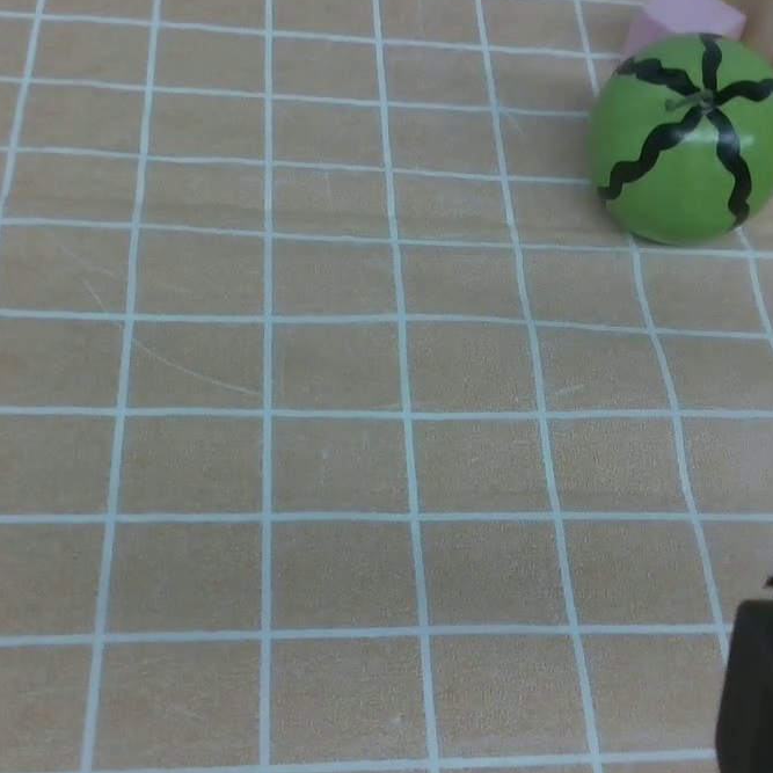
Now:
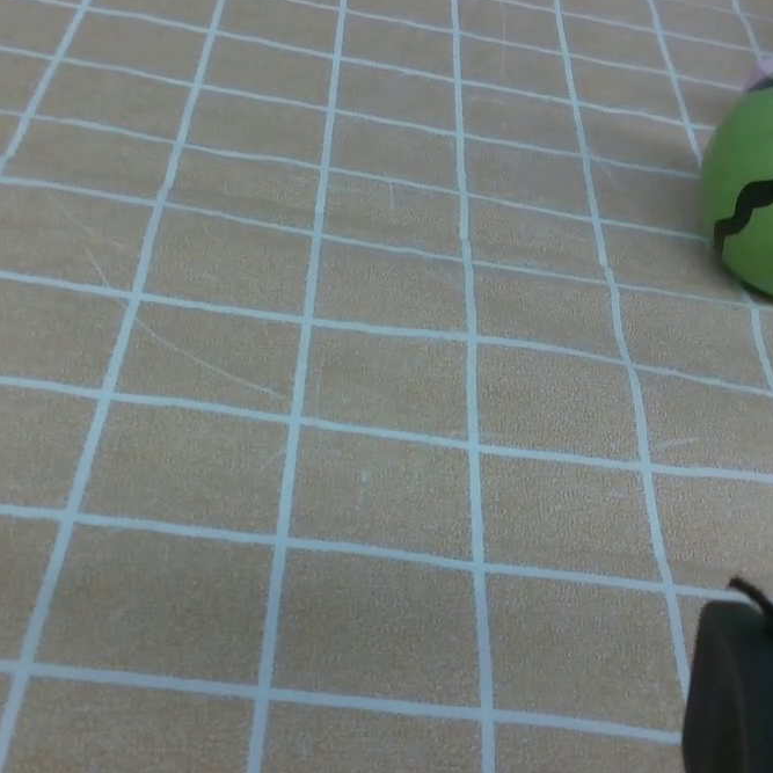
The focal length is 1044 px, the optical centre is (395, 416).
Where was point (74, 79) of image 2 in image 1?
[44, 101]
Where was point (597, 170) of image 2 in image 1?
[505, 123]
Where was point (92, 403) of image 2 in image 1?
[111, 421]
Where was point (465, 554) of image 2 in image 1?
[404, 508]
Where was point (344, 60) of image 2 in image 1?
[275, 35]
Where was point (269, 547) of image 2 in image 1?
[258, 523]
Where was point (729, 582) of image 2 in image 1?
[603, 504]
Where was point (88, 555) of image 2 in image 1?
[129, 547]
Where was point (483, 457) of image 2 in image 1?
[415, 423]
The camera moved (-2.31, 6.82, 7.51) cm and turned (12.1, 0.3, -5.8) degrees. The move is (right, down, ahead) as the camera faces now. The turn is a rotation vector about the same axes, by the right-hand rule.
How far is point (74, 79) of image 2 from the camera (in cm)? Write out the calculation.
In image 1: (44, 101)
Lens distortion: small
Corrected for the turn = (44, 101) rotated by (-12.1, -0.3, 5.8) degrees = (74, 297)
Shift in y = 297 − 79 = 218 px
Pixels from centre = 297 − 416 = -119 px
Depth = (focal length × move down − pixels from centre × move ahead) / shift = (1044 × 6.82 − (-119) × 7.51) / 218 = (7120.08 − (-893.69)) / 218 = 8013.77 / 218 = 36.8 cm
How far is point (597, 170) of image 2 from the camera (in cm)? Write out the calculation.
In image 1: (505, 123)
Lens distortion: small
Corrected for the turn = (505, 123) rotated by (-12.1, -0.3, 5.8) degrees = (513, 362)
Shift in y = 362 − 170 = 192 px
Pixels from centre = 362 − 416 = -54 px
Depth = (focal length × move down − pixels from centre × move ahead) / shift = (1044 × 6.82 − (-54) × 7.51) / 192 = (7120.08 − (-405.54)) / 192 = 7525.62 / 192 = 39.2 cm
